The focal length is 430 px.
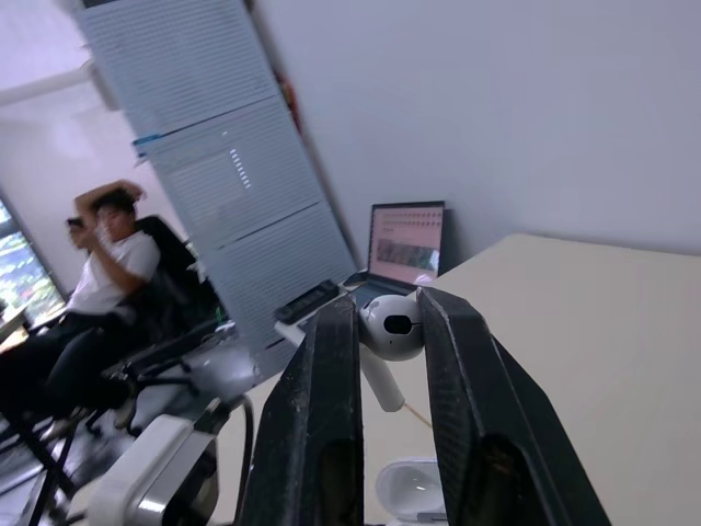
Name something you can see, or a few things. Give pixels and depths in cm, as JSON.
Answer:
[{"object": "earbud", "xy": [390, 326], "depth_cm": 9.9}]

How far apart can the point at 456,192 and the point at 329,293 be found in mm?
455

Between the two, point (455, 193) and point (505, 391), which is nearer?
point (505, 391)

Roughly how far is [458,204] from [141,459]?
794 millimetres

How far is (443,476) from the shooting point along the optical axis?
75 mm

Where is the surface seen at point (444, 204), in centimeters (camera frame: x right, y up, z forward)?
(18.9, 12.0, 87.1)

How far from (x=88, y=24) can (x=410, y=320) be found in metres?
1.345

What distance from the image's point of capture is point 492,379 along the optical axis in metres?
0.067

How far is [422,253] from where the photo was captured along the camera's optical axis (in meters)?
0.925

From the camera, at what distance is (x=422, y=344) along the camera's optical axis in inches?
3.89

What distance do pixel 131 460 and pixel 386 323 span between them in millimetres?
161

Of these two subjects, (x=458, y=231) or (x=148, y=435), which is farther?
(x=458, y=231)

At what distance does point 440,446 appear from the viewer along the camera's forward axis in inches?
3.01

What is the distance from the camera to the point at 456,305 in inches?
3.43

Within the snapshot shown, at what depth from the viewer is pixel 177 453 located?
0.199 metres

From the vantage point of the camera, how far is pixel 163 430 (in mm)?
205

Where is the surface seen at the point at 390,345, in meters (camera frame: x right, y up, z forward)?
(0.009, -0.019, 0.098)

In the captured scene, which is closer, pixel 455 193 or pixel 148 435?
pixel 148 435
